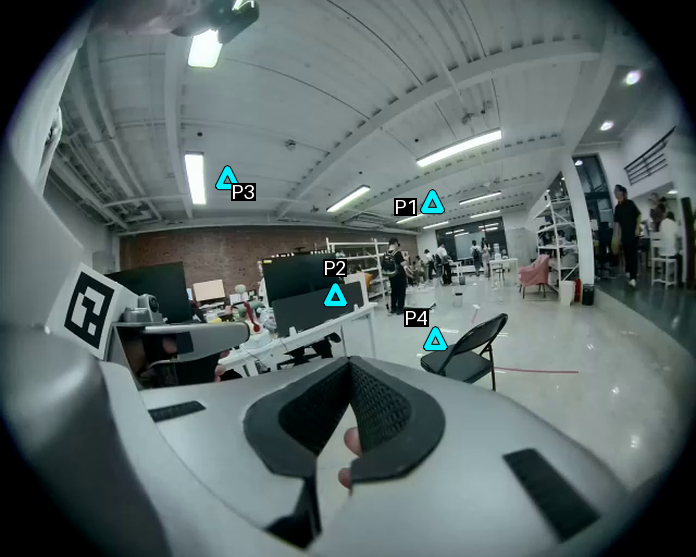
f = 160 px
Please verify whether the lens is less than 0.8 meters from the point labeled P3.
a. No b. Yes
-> a. No
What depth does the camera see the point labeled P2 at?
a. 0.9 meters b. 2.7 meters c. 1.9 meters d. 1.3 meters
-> d. 1.3 meters
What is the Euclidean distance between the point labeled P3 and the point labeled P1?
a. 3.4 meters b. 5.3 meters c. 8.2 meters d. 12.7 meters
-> b. 5.3 meters
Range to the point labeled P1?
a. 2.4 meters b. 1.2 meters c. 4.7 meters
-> c. 4.7 meters
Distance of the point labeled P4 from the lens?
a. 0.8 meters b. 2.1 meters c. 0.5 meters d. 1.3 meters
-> b. 2.1 meters
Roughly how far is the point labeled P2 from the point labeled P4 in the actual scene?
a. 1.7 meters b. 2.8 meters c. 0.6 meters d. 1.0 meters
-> a. 1.7 meters
